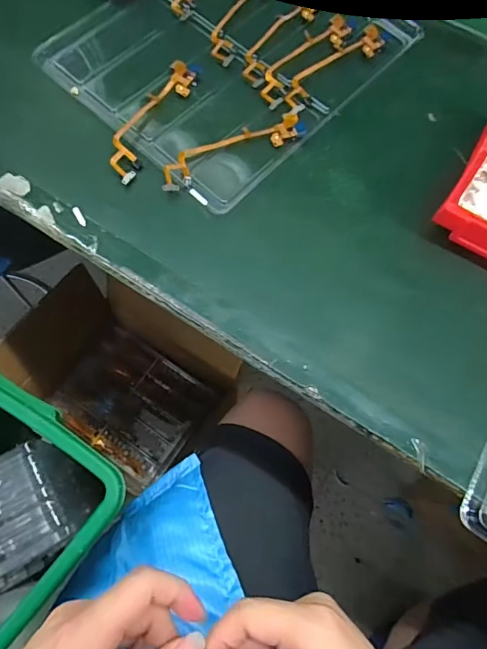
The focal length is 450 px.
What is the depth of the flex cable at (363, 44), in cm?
39.9
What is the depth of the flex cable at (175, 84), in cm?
36.7
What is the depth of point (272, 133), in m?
0.358
